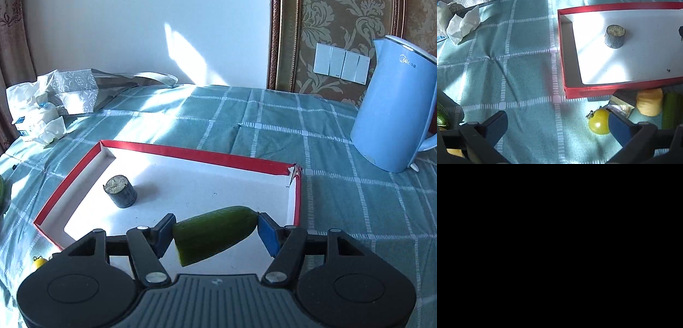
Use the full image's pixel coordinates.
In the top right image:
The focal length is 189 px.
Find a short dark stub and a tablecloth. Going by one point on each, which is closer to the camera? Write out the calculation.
Short dark stub: at (615, 36), depth ≈ 30.8 cm
Tablecloth: at (518, 59), depth ≈ 34.4 cm
Comparison: 30.8 < 34.4
Answer: short dark stub
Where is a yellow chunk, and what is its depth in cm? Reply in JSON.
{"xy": [650, 102], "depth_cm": 24.1}
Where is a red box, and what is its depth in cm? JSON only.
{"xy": [644, 85], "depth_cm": 25.9}
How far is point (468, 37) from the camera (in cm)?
40.7
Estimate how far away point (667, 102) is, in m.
0.237
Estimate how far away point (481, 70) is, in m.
0.337
